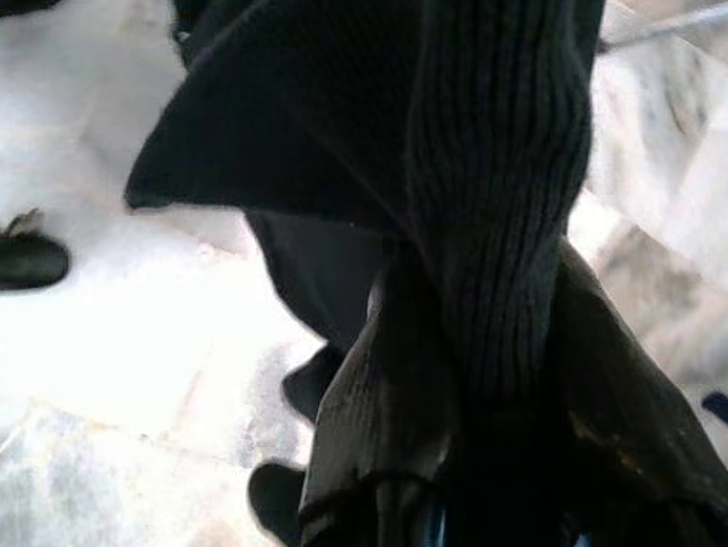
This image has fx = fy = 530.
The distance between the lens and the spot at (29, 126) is 24 in.
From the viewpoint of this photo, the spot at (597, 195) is 35 in away.
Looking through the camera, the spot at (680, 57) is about 35 in away.
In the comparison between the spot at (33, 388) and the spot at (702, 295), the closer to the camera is the spot at (33, 388).
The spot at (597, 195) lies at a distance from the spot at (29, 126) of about 32 in.
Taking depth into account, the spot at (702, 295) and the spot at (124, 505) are 41 in apart.
